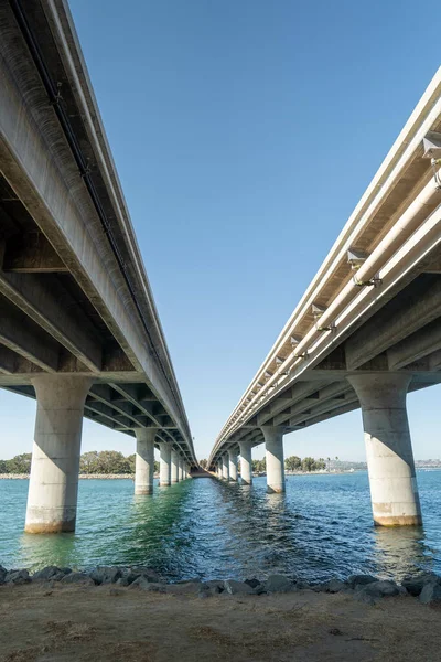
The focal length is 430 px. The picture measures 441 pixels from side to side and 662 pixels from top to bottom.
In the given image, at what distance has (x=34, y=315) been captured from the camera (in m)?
14.9

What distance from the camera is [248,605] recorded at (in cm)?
791

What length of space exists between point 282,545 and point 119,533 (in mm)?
9144

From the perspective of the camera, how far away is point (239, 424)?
5566cm

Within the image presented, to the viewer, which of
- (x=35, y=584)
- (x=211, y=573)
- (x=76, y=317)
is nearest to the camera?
(x=35, y=584)

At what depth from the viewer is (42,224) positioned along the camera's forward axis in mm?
9531

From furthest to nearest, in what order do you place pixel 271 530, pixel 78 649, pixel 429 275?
1. pixel 271 530
2. pixel 429 275
3. pixel 78 649

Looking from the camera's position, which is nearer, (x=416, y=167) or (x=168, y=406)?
(x=416, y=167)

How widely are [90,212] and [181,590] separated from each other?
372 inches

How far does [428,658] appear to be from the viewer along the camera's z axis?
17.5 feet

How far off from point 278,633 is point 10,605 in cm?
499

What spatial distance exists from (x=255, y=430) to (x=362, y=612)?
60.1m

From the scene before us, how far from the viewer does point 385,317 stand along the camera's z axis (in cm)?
1873

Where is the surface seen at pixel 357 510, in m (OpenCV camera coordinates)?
(10.79, 14.08, 33.97)

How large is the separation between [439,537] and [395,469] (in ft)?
12.1

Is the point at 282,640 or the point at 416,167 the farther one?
the point at 416,167

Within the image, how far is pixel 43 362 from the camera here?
2086cm

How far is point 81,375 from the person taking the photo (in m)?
22.8

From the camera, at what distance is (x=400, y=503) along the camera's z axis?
2116 centimetres

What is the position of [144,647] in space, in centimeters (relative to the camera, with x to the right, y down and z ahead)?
(-98, 412, 564)

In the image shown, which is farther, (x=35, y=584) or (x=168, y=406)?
(x=168, y=406)

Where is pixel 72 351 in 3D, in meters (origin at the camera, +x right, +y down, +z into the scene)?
(-6.50, 0.89, 18.95)

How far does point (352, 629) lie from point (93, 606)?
14.7ft
